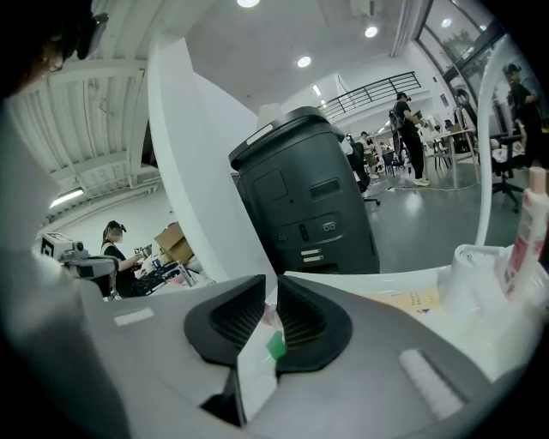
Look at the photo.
How much depth separates the point at (180,119) from the point at (187,251)? Answer in a sentence.
The point at (187,251) sits deeper in the scene than the point at (180,119), by 0.968 metres.
camera to the point at (385,157) distance pls
Answer in a sentence.
The point at (385,157) is at a depth of 3.188 metres.
How far into the scene is the point at (319,252), counting from the camera? Answer in a sentence.
The camera sees the point at (319,252) at a depth of 0.579 metres.
Could you estimate how far the point at (333,276) is from the camera? Answer in a sentence.
The camera sees the point at (333,276) at a depth of 0.316 metres.
Is the point at (382,223) less than 3 metres away from where the picture was taken? Write 1 for yes and 0 for no.
1
